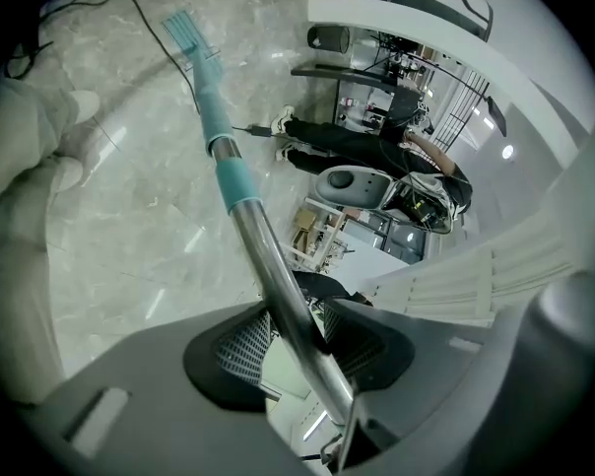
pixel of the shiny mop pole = (x=277, y=275)
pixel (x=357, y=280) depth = 14.7ft
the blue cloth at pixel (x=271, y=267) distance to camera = No blue cloth in this image
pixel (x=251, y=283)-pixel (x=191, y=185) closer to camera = Pixel (x=191, y=185)
